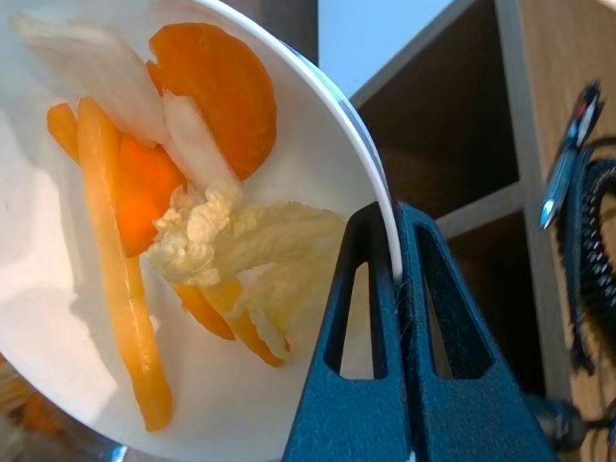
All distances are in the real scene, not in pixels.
Point (207, 141) and point (564, 432) sit about 216 millimetres from each other.
The range from the camera to point (213, 204) is 139 millimetres.
Point (166, 185) lies at roughly 142 millimetres from the camera.
The distance between the lens and point (20, 4) is 106 millimetres.
